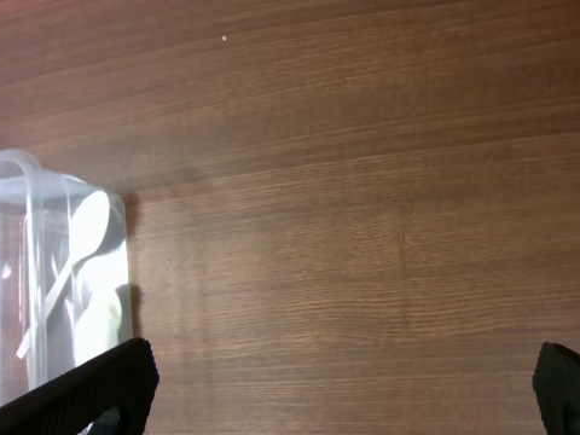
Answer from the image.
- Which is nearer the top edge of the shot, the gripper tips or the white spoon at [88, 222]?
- The white spoon at [88, 222].
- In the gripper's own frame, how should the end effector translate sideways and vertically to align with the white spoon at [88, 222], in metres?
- 0.222 metres left, 0.073 metres down.
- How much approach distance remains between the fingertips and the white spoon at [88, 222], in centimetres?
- 22.9 centimetres.
